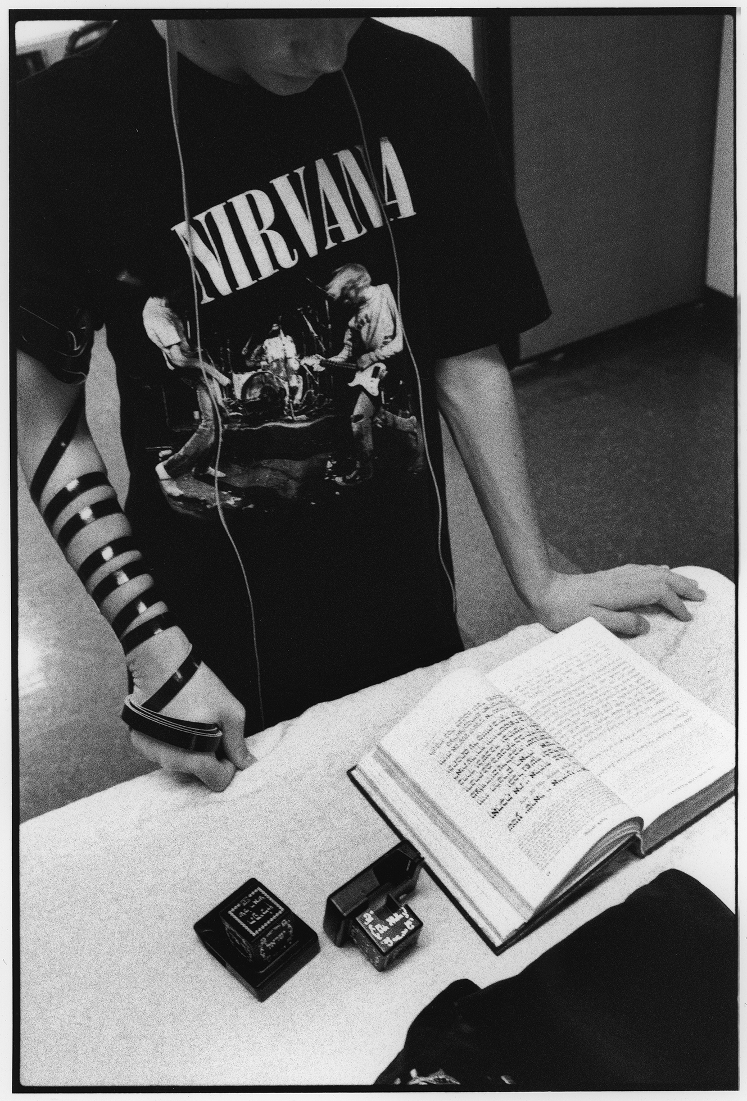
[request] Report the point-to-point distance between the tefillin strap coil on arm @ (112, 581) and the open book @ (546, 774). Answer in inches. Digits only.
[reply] 14.7
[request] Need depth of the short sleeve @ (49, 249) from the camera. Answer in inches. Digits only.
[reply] 33.9
